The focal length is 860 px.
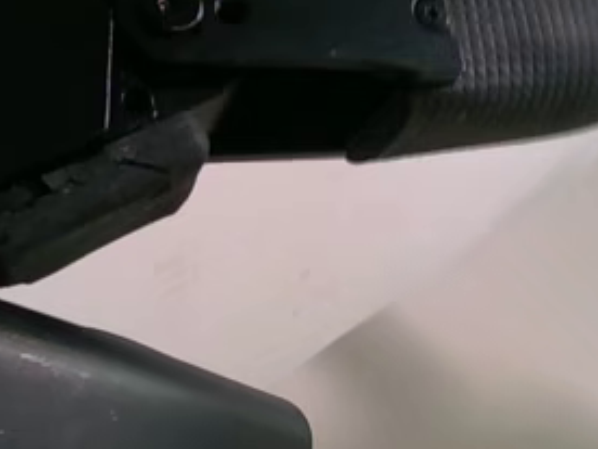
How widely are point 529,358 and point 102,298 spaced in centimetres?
59.2

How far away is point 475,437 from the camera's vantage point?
0.858 m

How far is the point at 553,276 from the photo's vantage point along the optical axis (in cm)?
96.5

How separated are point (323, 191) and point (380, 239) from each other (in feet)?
0.352

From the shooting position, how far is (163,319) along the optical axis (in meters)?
0.482

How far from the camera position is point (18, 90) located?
3.11 inches

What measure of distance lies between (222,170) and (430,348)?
53.6 centimetres

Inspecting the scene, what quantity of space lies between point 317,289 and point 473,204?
0.521 feet

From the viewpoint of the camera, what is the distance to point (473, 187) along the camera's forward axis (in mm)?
650

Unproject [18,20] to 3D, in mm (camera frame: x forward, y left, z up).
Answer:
(80, 27, 20)

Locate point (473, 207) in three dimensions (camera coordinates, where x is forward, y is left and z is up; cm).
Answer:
(67.2, -13.4, 1.4)

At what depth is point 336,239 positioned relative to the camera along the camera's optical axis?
1.836 ft

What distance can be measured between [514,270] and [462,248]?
276 mm

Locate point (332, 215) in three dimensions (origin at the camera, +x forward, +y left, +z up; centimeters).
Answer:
(53.5, -2.0, 0.6)

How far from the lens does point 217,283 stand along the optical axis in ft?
1.629

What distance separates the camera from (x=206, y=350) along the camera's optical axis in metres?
0.540

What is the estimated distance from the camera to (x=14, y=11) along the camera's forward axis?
0.080m

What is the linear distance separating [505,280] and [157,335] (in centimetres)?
56.3
